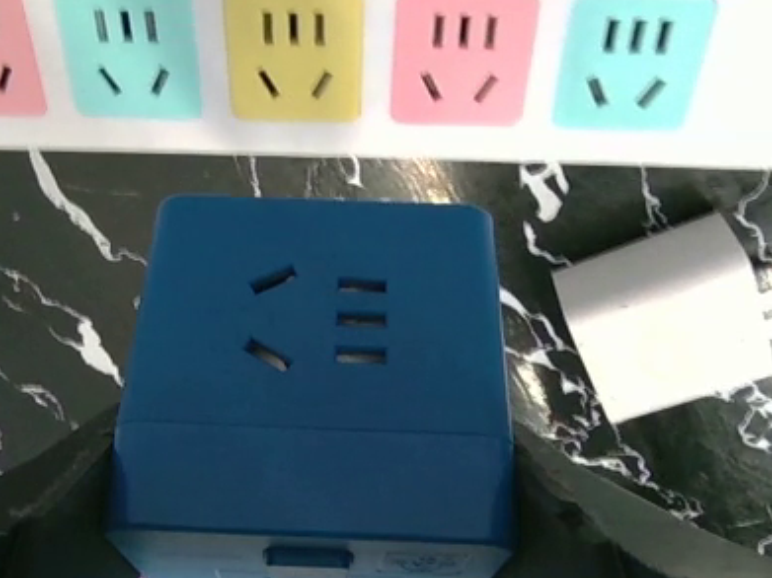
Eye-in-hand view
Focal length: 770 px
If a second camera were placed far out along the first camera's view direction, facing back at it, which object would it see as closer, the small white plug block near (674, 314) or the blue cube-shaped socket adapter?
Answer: The small white plug block
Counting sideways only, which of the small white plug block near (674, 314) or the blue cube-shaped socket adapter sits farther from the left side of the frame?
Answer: The small white plug block
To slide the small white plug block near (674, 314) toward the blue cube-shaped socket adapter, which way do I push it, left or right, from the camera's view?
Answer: Left
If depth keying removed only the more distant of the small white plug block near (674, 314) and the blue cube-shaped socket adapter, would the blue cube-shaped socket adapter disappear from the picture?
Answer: No
